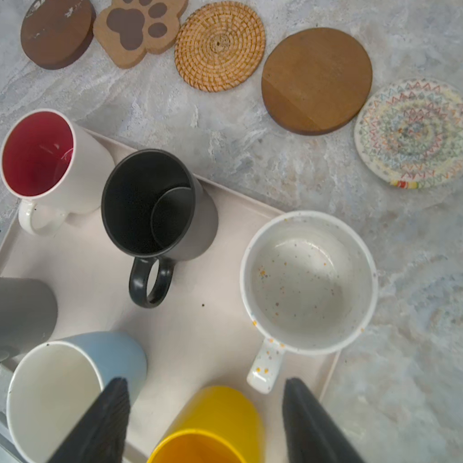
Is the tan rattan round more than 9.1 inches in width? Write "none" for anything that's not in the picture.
No
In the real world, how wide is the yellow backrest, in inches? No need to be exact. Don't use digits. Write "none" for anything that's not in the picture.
none
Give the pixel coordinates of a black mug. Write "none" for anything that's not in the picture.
157,204
